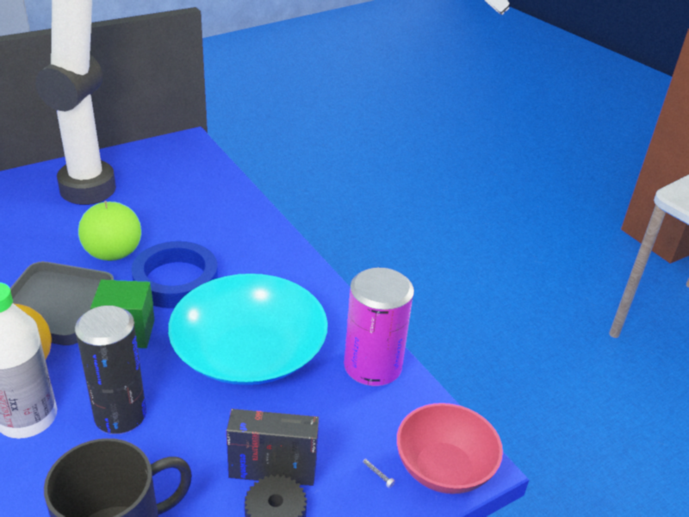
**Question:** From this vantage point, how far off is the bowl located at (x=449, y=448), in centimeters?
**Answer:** 80.3

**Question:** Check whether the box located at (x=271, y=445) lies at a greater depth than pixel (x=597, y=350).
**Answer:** No.

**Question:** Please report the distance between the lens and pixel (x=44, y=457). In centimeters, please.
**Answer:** 76.9

